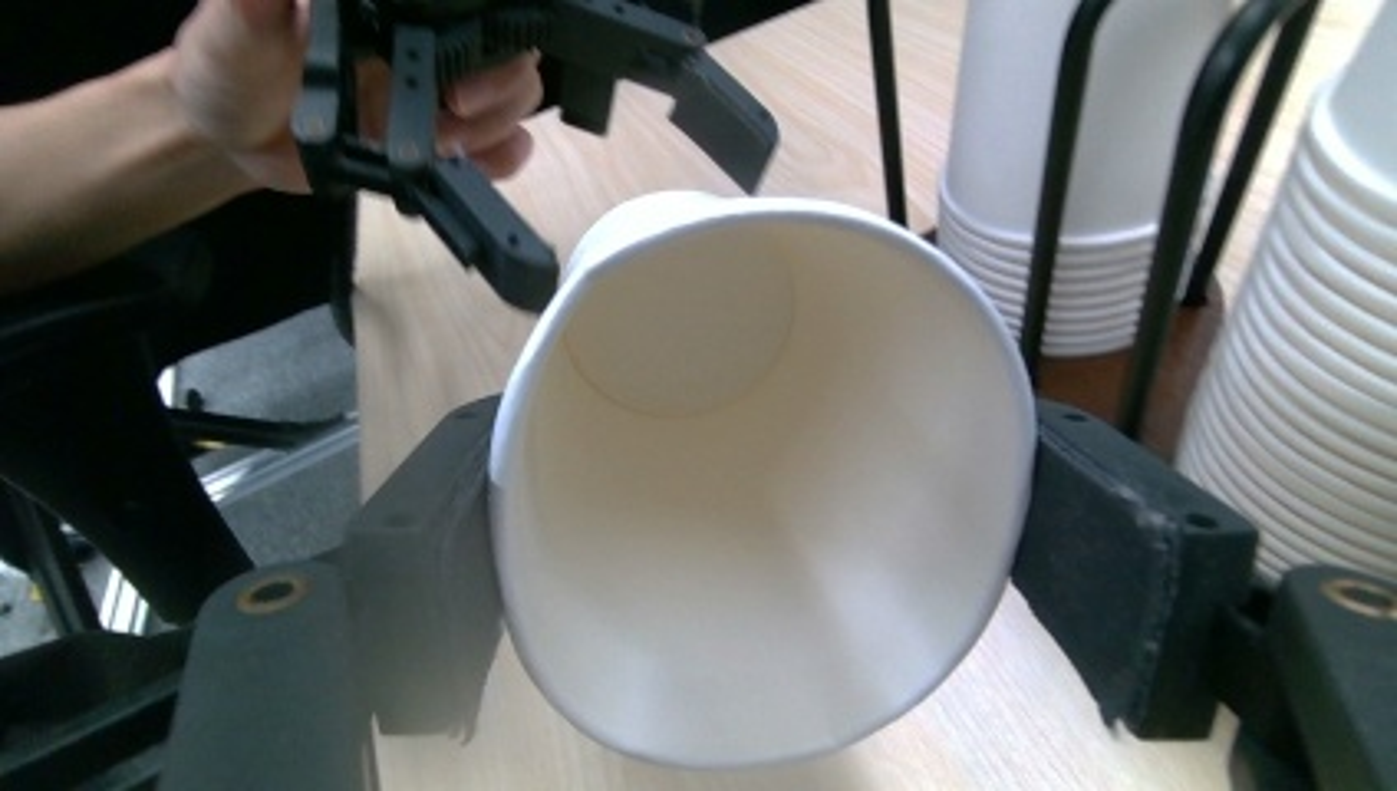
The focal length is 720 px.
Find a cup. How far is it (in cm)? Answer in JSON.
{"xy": [762, 449], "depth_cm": 14.3}
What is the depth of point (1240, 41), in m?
0.12
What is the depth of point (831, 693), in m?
0.09
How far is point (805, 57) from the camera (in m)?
0.45
